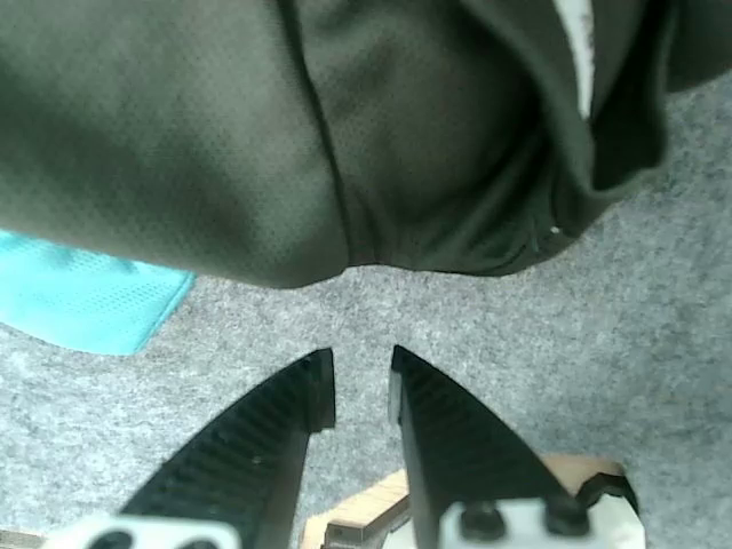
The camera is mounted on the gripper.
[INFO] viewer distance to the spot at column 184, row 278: 5.8 inches.
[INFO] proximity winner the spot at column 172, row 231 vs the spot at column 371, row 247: The spot at column 172, row 231.
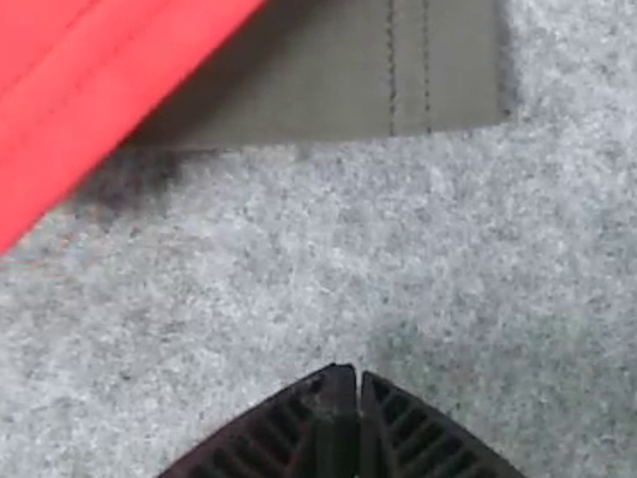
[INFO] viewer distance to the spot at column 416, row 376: 5.3 inches.
